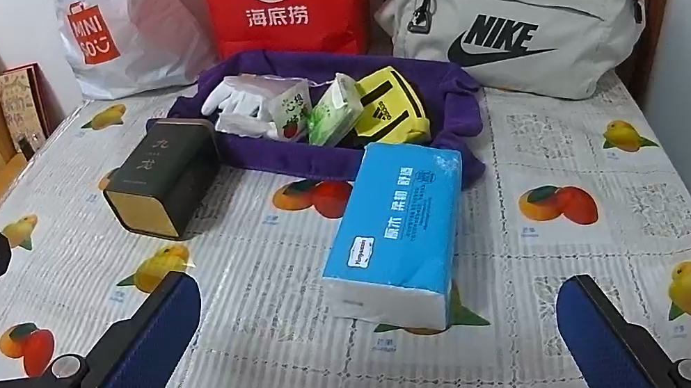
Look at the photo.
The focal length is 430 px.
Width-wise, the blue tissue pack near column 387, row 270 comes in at 87 millimeters.
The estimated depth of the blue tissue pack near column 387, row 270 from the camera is 287 millimeters.
